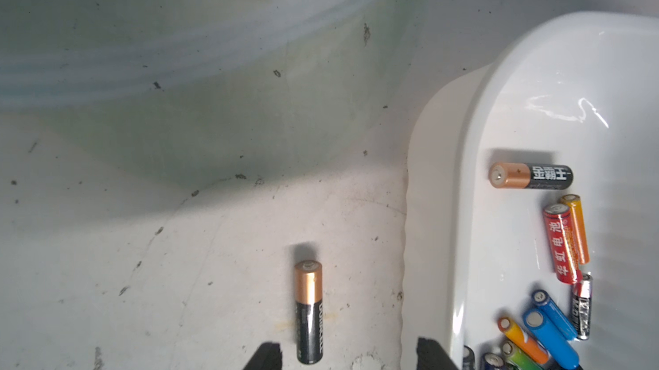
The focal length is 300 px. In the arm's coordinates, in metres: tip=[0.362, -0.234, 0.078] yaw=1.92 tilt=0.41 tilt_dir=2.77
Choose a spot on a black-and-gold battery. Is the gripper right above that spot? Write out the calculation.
Black-and-gold battery: at (310, 314)
Where the gripper would land: (317, 265)
Error right in the image ≈ -0.004 m
Error up in the image ≈ -0.023 m
Image right, in the arm's axes = (cos(yaw), sin(yaw)) = (cos(1.92), sin(1.92)) = (-0.342, 0.940)
Image up, in the arm's axes = (-sin(yaw), cos(yaw)) = (-0.940, -0.342)
Move = error right · image right + error up · image up = -0.004 · (-0.342, 0.940) + (-0.023) · (-0.940, -0.342) = (0.023, 0.004) m
Target = tip + move = (0.362, -0.234) + (0.023, 0.004) = (0.385, -0.230) m
Length of the move = √(0.023² + 0.004²) = 0.023 m
Lined up (within 0.02 m)? 0.023 ≥ 0.02, so no
